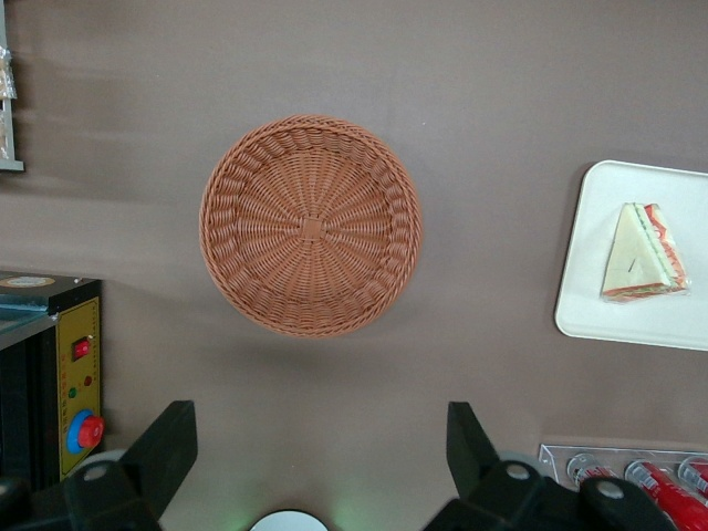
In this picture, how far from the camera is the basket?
23.8 inches

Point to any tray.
[597, 310]

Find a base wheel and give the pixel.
I can't answer that: there isn't a base wheel in the photo.

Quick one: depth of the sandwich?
23.0 inches

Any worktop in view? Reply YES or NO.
YES

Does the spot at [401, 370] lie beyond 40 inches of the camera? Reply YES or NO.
NO

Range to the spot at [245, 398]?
26.1 inches

